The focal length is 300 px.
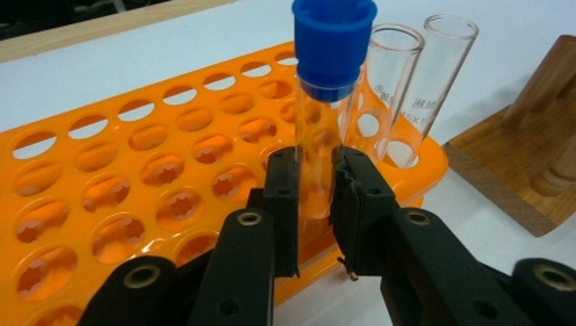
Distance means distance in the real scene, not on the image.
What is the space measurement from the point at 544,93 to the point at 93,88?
0.314 m

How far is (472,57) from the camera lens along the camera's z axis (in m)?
0.266

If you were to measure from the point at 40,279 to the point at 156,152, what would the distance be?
59 millimetres

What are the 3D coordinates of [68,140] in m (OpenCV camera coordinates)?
(-0.100, -0.011, 0.134)

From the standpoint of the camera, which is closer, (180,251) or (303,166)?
(303,166)

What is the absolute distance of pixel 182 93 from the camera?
0.163 metres

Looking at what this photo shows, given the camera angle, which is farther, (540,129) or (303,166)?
(540,129)

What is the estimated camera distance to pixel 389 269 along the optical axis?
0.240 feet

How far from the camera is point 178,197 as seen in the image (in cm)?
11.6

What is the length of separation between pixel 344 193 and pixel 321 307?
7.7 centimetres

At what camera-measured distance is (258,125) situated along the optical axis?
0.466 ft

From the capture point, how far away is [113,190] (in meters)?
0.120

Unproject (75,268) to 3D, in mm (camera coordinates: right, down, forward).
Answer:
(-72, 35, 99)

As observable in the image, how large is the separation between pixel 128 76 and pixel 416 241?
26.0cm

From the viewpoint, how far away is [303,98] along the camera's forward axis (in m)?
0.061

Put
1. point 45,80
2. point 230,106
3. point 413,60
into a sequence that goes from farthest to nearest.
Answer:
point 45,80 > point 230,106 > point 413,60

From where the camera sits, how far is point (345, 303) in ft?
0.441
